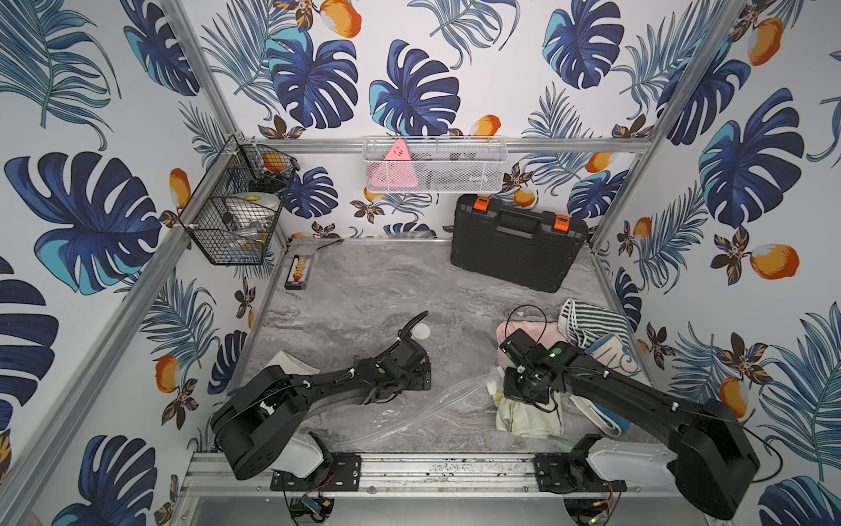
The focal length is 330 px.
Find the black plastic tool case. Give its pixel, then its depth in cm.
(540, 251), 93.6 cm
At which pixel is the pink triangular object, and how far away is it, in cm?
(397, 171), 91.1 cm
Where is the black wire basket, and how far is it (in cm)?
(228, 219), 85.9 cm
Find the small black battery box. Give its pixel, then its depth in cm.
(297, 275), 111.2 cm
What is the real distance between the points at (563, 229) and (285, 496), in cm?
92.5
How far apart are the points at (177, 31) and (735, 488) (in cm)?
128.6
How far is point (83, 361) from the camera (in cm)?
51.7
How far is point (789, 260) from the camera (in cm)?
59.3
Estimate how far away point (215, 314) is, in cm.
86.9
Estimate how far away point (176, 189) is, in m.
0.721
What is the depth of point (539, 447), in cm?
80.1
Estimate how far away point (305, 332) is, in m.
0.995
